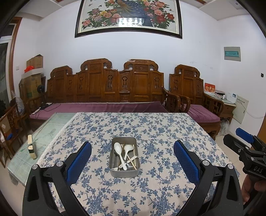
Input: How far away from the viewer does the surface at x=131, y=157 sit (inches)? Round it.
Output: That's 18 in.
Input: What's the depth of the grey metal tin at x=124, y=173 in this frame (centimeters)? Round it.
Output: 34 cm or so.
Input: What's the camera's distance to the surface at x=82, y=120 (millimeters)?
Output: About 750 mm.
